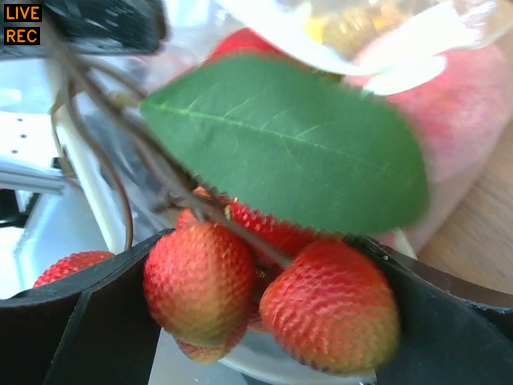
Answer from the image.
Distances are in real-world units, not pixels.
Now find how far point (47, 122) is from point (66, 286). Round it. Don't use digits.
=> thirteen inches
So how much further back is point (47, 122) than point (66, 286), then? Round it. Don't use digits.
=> ten inches
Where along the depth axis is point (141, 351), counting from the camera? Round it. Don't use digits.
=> four inches
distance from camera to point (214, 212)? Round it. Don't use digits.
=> four inches
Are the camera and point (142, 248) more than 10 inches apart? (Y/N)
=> N
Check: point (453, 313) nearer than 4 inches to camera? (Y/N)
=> Y
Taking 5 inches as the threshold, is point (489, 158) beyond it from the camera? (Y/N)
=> Y
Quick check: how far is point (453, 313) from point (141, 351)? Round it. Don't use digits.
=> four inches
